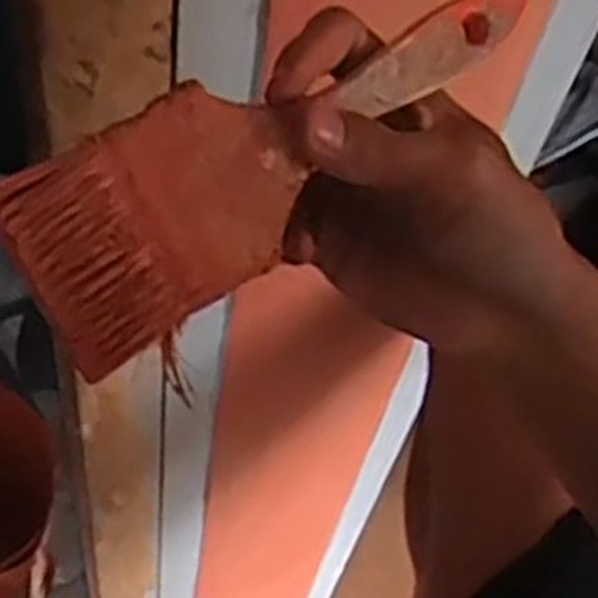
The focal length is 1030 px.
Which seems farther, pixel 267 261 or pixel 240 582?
pixel 240 582

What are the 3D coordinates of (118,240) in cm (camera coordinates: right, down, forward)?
(-5.4, -1.7, 30.8)

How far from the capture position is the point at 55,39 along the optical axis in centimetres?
42.6

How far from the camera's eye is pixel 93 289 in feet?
1.00

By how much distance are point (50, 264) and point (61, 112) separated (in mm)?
173

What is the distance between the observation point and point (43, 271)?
0.30 m

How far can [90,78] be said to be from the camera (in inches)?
17.69

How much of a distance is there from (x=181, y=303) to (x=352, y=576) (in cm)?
141.5

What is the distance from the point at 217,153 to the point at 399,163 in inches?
2.32

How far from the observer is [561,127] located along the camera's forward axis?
2105 mm

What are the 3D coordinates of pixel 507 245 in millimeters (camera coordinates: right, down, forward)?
(70, -18, 364)

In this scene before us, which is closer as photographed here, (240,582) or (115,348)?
(115,348)

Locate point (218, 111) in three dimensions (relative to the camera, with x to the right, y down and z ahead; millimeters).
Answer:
(-25, -58, 328)

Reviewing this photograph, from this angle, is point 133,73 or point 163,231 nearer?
point 163,231

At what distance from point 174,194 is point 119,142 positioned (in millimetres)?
23

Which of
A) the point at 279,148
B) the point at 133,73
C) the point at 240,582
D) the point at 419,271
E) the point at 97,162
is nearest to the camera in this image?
the point at 97,162

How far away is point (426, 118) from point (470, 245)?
4.7cm

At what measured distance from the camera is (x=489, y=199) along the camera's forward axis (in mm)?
352

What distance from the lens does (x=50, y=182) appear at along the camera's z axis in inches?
11.84

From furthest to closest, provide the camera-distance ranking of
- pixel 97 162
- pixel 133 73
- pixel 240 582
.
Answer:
pixel 240 582
pixel 133 73
pixel 97 162

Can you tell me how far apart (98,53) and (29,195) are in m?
0.16

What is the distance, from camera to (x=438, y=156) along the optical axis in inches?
13.53

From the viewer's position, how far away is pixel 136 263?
12.23 inches
